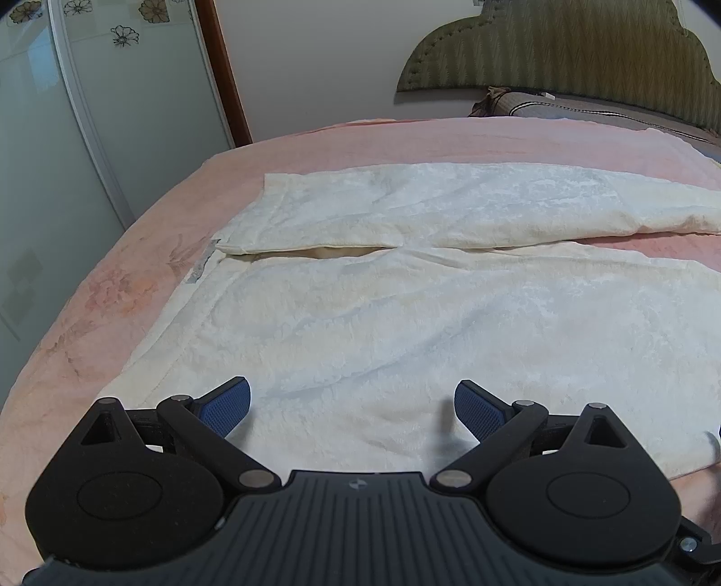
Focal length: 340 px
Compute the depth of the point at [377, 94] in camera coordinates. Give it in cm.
Close to 121.4 centimetres.

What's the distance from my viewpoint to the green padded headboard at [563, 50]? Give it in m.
0.867 metres or so.

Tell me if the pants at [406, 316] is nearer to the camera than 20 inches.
yes

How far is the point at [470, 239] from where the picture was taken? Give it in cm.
Roughly 25.4 centimetres from the viewpoint.

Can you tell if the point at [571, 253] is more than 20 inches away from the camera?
no

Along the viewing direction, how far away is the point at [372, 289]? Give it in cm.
Looks like 23.1 centimetres.

